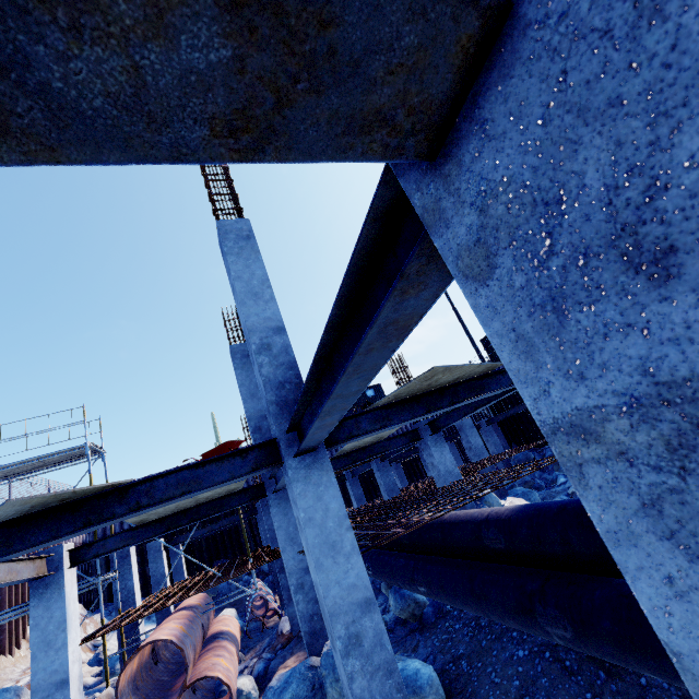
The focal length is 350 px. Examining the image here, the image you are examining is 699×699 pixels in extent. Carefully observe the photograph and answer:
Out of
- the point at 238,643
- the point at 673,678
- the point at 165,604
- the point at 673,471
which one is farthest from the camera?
the point at 238,643

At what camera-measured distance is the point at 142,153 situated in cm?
66

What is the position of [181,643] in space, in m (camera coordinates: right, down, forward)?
(-3.53, 6.19, 7.35)

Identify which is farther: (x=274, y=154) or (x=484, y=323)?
(x=484, y=323)

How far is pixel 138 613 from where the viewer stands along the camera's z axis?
8.72 meters

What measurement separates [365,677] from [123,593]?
36.9ft

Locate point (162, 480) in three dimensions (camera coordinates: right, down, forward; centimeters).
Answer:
(-247, 172, 461)

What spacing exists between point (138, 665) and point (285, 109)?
11.5 meters

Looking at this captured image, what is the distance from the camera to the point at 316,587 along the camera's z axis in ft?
15.2

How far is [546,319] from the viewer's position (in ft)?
2.43

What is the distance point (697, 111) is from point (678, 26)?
117 mm

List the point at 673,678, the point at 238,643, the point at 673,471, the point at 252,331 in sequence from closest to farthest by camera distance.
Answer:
the point at 673,471, the point at 673,678, the point at 252,331, the point at 238,643

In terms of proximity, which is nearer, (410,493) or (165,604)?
(165,604)

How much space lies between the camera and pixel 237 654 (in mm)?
10031

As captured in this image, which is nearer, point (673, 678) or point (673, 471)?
point (673, 471)

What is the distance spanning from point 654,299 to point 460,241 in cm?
46

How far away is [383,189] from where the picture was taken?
1463 mm

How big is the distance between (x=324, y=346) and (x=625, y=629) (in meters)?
3.46

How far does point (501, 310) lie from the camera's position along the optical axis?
844 millimetres

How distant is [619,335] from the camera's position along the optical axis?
62 centimetres

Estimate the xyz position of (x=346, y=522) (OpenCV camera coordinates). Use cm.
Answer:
(-4, 232, 468)

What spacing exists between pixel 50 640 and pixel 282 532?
4.80 meters

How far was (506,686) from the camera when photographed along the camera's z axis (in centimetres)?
510
